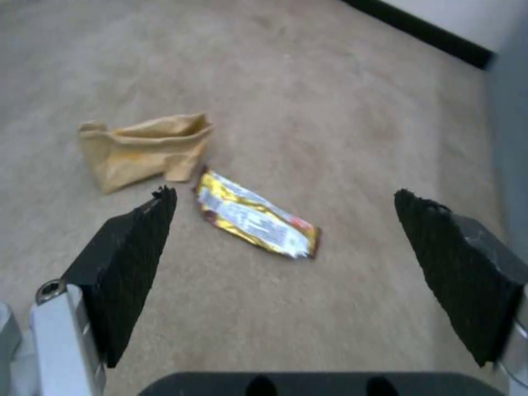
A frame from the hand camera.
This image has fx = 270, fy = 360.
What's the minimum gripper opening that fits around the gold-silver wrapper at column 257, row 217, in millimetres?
69 mm
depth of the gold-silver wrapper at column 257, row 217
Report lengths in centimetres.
40.9 cm
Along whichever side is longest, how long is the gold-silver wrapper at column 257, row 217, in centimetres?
20.0 cm
